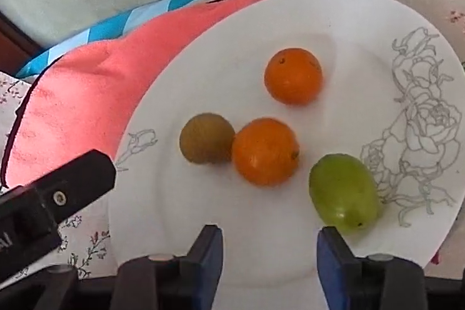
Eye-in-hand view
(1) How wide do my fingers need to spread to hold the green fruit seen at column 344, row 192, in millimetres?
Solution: about 28 millimetres
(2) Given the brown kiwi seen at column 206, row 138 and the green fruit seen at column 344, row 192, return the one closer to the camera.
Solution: the green fruit
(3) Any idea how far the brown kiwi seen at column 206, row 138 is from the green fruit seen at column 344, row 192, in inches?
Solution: about 3.6 inches
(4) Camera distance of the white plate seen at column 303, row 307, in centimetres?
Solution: about 18.6 centimetres
